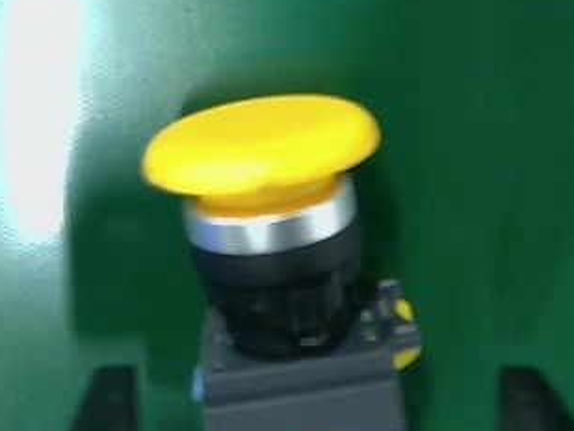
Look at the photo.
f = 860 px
Can u tell how long the yellow button at 270,153 is
(Unit: millimetres) No need to be exact. Spell it out.
Answer: forty-two millimetres
